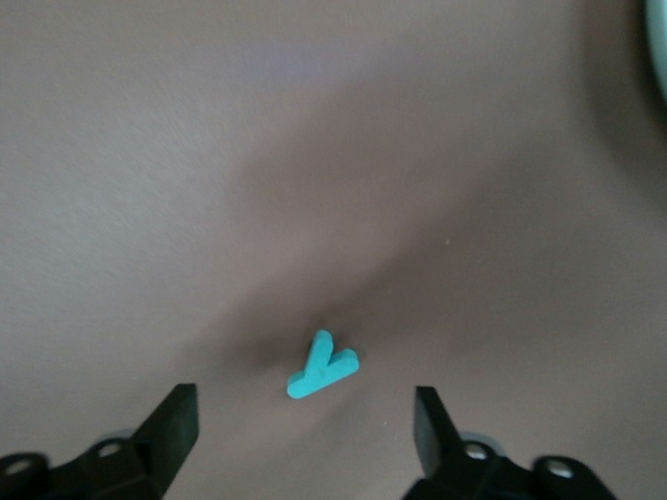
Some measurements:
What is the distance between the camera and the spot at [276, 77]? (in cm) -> 16.1 cm.
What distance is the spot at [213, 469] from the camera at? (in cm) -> 19.8 cm, roughly.
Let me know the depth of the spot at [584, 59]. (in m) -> Roughly 0.167 m.
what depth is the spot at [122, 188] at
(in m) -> About 0.166 m from the camera.
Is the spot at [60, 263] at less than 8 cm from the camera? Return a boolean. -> false
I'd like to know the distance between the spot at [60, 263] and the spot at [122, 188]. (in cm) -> Somewhere around 4.3 cm.
